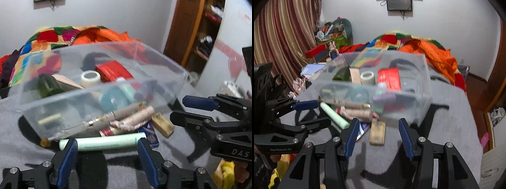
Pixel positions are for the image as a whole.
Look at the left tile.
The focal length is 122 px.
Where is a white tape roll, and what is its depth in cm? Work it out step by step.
Location: (90, 76)
Endpoints: (80, 81), (100, 75)
Size in pixels = sqrt((100 - 80)^2 + (81 - 75)^2) = 21 px
True size ≈ 3.9 cm
Distance from the camera = focal length * true size / size in pixels = 122 * 3.9 / 21 = 22.7 cm
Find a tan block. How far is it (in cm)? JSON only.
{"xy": [162, 123], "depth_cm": 17.5}
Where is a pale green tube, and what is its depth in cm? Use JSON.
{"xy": [106, 142], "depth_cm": 13.8}
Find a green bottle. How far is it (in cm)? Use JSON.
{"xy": [48, 84], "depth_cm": 17.5}
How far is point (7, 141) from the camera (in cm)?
13.4
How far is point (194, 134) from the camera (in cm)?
17.2
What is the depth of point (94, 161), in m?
0.14
